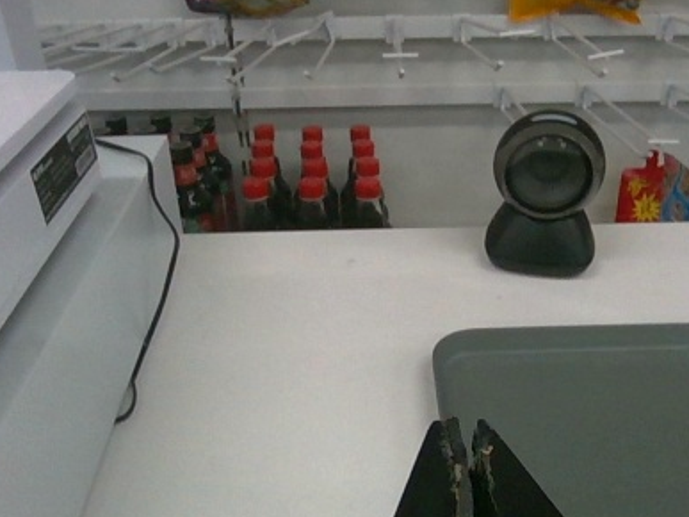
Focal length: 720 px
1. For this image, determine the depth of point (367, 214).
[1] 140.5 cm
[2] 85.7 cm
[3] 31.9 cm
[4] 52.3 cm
2
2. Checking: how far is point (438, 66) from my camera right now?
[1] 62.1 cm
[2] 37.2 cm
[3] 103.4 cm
3
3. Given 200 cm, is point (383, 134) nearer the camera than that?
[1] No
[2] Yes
2
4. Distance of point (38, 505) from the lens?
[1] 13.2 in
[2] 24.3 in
1
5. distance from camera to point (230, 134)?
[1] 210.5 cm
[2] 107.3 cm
2
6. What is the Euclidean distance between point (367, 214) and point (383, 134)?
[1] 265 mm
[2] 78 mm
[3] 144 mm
1
